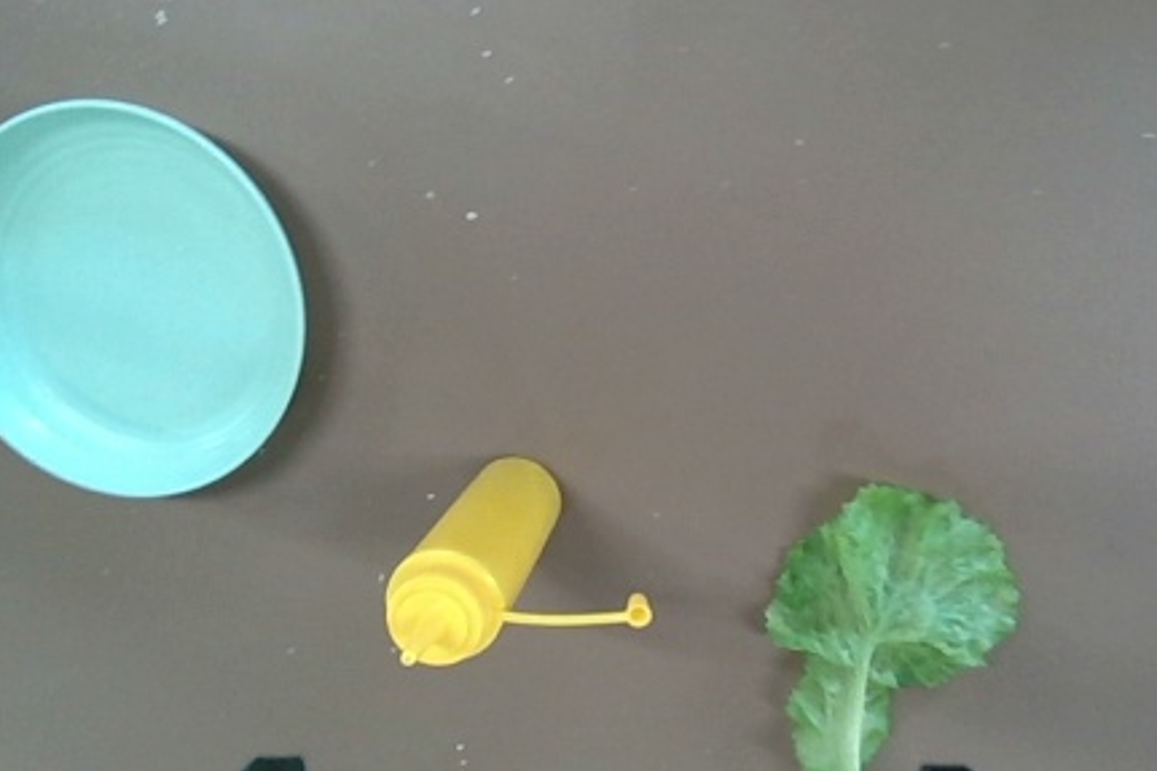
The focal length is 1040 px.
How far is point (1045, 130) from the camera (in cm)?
47.9
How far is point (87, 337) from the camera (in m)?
0.542
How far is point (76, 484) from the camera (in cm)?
56.9
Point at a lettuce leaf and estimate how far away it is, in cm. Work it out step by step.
Location: (895, 595)
Opposite edges: (792, 727), (963, 513)
Size in pixels = sqrt((963 - 792)**2 + (727 - 513)**2) = 274 px
Physical size ~ 14.2 cm
Depth = focal length * physical size / size in pixels = 1040 * 14.2 / 274 = 53.9 cm
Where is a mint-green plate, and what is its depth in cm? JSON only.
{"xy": [114, 286], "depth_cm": 53.4}
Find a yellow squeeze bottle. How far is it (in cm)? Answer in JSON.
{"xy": [455, 592], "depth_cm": 39.7}
